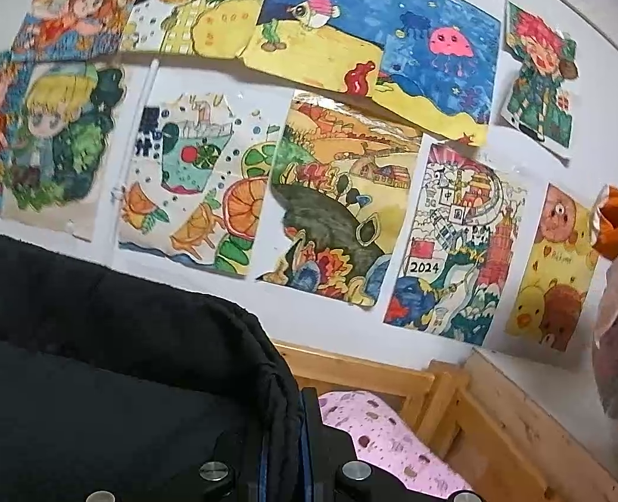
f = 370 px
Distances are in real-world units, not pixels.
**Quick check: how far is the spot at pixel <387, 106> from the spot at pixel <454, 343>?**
Straight line: 50 centimeters.

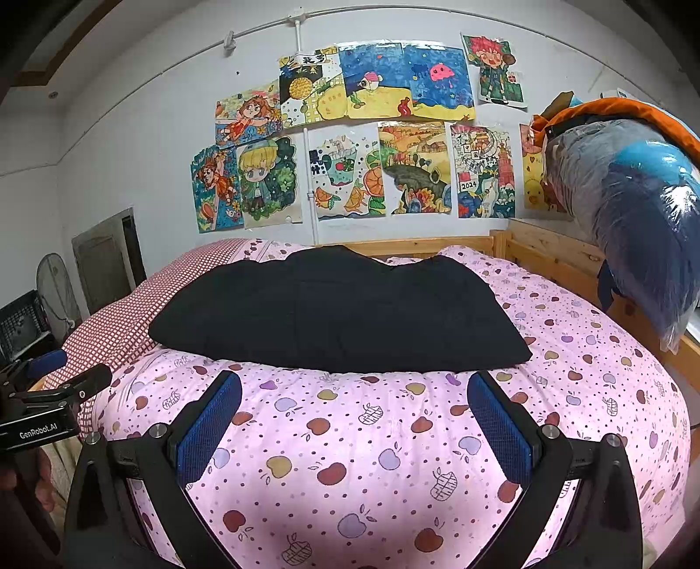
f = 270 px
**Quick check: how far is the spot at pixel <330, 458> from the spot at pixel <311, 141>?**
Straight line: 101 centimeters.

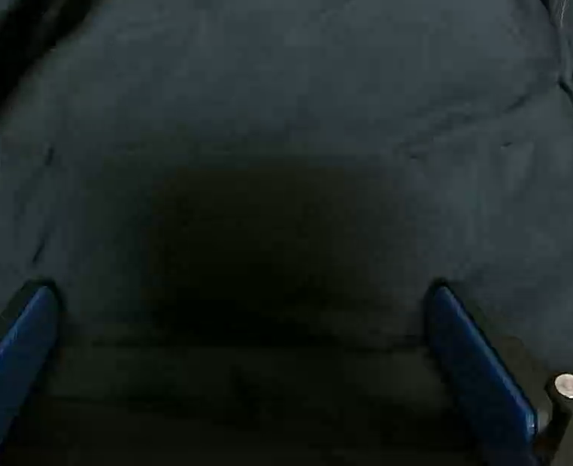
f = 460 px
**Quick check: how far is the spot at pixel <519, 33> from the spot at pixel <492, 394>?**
Straight line: 15 centimeters.

